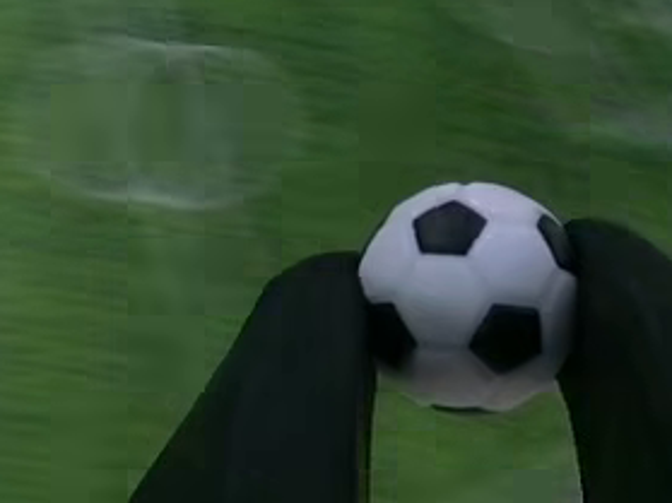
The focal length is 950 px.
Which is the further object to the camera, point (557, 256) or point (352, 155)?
point (352, 155)

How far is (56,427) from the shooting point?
15.8 centimetres

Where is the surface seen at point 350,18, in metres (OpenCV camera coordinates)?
(0.003, -0.048, 0.192)

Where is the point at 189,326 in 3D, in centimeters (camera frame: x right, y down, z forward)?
(-2.4, 1.2, 16.3)

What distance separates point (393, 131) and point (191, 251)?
0.04 metres

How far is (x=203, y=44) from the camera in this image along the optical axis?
0.19 meters

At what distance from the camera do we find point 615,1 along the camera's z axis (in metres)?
0.19

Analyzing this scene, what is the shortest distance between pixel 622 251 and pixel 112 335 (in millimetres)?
101

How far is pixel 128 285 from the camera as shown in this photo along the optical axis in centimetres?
16.8

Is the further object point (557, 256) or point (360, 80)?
point (360, 80)

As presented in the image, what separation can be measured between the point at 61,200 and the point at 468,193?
0.10 metres

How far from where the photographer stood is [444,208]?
9.2 centimetres

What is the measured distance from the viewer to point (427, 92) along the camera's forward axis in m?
0.18

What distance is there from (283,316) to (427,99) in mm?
108

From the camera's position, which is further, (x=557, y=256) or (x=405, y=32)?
(x=405, y=32)

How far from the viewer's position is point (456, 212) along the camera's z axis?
0.09 metres

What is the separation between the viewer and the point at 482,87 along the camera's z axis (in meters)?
0.18

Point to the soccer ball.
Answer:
(470, 297)
